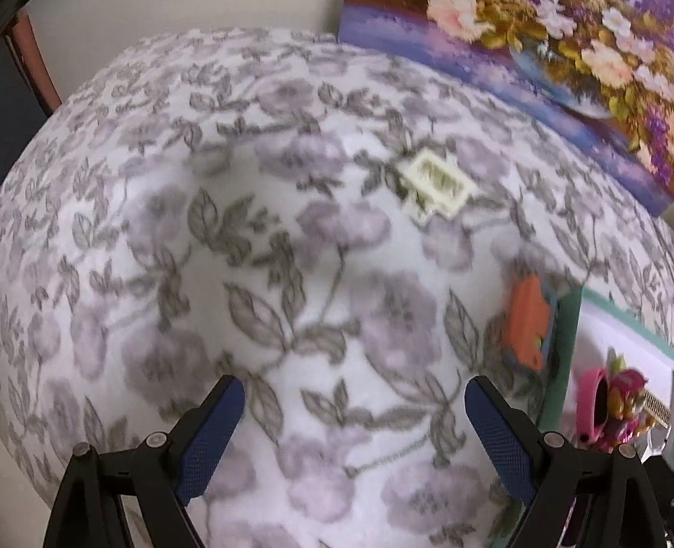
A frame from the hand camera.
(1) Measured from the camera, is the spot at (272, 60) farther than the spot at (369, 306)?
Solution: Yep.
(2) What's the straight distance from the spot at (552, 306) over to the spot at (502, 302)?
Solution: 0.043 m.
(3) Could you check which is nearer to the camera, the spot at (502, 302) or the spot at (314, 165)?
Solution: The spot at (502, 302).
